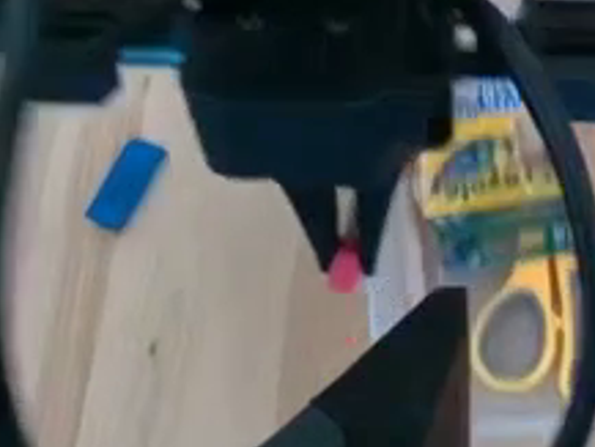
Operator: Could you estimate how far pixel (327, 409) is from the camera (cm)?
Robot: 7.3 cm
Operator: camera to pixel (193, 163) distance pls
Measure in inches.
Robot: 18.9 in
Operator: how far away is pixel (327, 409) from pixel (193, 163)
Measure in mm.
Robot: 414 mm
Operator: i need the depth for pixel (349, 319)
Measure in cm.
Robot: 43.4 cm
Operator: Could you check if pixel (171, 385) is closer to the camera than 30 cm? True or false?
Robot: false
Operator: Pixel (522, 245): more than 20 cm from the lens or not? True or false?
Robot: true
